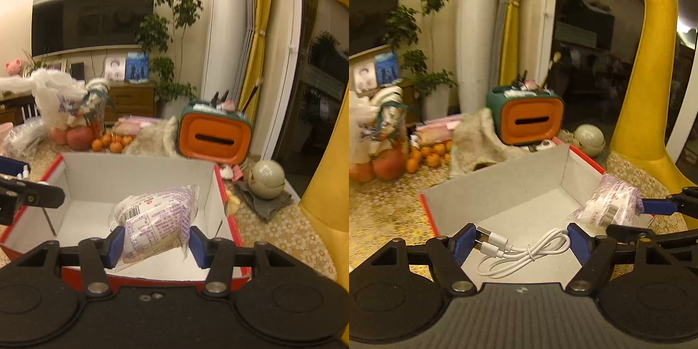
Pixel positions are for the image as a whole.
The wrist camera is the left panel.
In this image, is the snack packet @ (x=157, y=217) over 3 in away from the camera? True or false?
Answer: true
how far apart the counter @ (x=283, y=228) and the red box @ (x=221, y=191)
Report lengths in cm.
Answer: 20.8
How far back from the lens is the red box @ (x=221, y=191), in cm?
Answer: 28.1
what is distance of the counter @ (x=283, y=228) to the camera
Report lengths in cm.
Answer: 37.2
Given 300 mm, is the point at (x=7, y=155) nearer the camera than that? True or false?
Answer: false
